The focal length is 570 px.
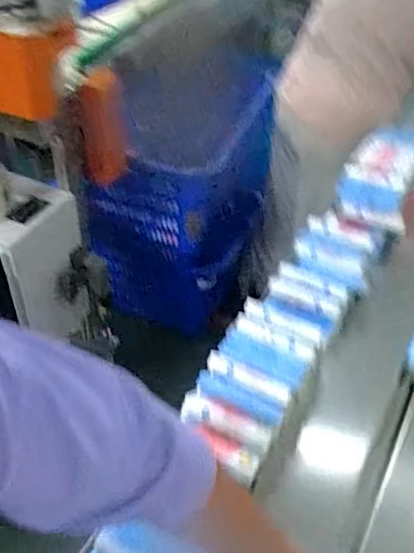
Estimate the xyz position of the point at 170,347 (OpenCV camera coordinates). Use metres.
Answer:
(-0.128, 0.244, 1.934)

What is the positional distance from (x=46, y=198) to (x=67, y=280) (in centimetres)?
24.9

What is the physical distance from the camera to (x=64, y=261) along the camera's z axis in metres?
1.424

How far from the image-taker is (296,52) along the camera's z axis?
165.0 cm

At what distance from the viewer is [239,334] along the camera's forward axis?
0.809 meters

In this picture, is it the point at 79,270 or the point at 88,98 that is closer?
the point at 88,98

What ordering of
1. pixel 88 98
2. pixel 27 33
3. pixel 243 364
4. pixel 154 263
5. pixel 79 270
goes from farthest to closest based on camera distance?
pixel 154 263, pixel 79 270, pixel 88 98, pixel 27 33, pixel 243 364

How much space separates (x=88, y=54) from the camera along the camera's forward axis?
130.9 centimetres

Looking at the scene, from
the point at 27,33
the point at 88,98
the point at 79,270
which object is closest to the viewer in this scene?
the point at 27,33

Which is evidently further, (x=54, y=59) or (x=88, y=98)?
(x=88, y=98)

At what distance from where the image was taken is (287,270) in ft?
3.166

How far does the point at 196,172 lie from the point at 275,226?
1.134 ft

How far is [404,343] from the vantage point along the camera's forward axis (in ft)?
3.181

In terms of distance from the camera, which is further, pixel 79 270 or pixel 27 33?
pixel 79 270

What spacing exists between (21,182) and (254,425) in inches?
33.76

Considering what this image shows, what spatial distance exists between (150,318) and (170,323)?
0.072 m

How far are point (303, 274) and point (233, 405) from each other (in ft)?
1.000

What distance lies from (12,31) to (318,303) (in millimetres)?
688

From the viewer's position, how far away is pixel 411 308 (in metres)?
1.012

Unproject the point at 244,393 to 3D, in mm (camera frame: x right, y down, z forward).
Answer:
(49, 153, 742)

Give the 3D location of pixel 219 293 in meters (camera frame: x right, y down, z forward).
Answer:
(0.038, 0.057, 1.902)

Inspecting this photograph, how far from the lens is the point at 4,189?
1.237 meters

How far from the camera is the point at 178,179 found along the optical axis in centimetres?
156.5
